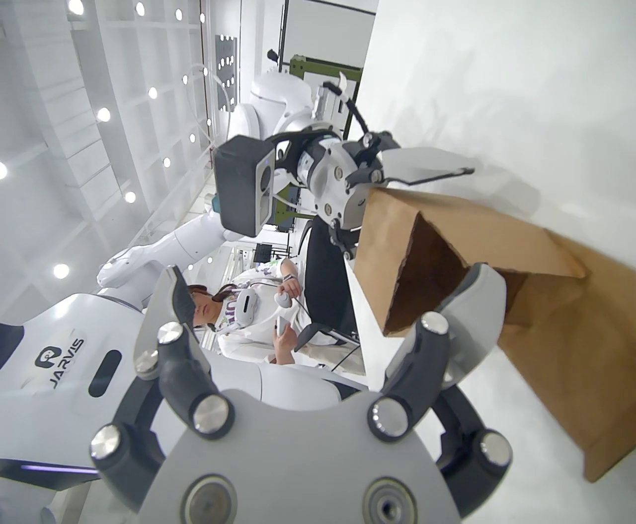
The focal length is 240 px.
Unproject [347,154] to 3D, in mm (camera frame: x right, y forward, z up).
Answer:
(28, 193, 77)

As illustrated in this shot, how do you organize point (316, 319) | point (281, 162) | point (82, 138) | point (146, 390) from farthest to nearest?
point (82, 138), point (316, 319), point (281, 162), point (146, 390)

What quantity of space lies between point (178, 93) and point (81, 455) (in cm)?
703.4

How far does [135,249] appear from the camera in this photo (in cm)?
51.7

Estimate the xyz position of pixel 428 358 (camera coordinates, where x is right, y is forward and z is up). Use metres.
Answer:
(0.033, 0.066, -0.032)

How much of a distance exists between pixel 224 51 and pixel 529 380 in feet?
26.019

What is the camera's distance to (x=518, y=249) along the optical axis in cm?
11.1

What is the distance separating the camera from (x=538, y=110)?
0.428ft

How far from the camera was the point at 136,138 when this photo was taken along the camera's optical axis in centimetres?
453.1

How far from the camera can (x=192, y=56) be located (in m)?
5.539

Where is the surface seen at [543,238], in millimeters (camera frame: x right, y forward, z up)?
(124, 119, 5)

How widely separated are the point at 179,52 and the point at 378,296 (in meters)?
7.378

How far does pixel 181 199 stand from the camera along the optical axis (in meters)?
5.957

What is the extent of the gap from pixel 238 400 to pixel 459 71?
28.7 cm

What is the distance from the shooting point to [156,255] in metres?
0.508

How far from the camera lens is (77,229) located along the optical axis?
3.864 metres

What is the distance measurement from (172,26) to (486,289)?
24.057 feet

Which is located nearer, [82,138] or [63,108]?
[63,108]

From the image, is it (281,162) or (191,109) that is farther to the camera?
(191,109)

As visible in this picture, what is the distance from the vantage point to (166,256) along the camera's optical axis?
0.512 metres

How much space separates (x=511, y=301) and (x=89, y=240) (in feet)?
18.771

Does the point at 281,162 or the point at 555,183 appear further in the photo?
the point at 281,162

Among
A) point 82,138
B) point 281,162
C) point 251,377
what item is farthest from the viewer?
point 82,138
